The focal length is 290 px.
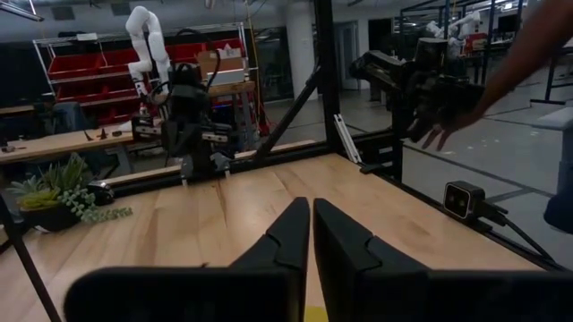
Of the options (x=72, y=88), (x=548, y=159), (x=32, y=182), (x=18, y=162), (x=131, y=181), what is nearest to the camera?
(x=32, y=182)

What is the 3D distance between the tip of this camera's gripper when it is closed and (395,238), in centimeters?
34.9

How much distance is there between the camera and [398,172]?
87.6 centimetres

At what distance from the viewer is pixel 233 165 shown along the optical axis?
0.743 m

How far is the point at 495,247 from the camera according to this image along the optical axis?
37.9 cm

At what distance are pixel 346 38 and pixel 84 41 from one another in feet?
12.345

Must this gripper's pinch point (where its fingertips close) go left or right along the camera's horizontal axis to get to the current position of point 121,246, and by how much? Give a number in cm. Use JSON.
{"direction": "left", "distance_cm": 28.3}

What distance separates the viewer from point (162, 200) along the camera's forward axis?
62.6cm

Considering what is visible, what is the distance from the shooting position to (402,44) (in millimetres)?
4244

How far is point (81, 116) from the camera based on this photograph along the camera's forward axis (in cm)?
352.9

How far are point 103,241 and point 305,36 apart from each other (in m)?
4.833

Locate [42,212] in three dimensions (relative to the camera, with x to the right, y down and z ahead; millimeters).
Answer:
(-458, 91, 534)

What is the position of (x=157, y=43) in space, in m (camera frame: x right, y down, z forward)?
(-1.017, -0.930, 2.222)

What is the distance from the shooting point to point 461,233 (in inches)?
16.31

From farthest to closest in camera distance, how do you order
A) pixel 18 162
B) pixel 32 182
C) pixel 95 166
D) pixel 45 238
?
1. pixel 95 166
2. pixel 18 162
3. pixel 32 182
4. pixel 45 238

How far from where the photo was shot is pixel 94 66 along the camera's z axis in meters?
3.862

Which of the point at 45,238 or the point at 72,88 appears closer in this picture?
the point at 45,238

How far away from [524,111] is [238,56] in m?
3.711

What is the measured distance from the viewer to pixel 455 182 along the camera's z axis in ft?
1.486

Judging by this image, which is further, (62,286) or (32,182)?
(32,182)

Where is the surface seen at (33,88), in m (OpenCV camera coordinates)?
(-3.359, -0.985, 3.775)

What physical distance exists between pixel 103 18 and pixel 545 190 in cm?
547.3

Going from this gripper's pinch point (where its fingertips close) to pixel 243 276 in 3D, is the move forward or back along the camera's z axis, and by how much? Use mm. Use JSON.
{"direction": "back", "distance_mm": 73}

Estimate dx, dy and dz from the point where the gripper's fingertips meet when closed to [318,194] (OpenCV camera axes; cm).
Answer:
(4.8, 4.2, 46.5)

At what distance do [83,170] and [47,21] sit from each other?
492.4 centimetres

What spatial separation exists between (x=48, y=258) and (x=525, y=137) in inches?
151.60

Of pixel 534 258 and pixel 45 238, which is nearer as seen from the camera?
pixel 534 258
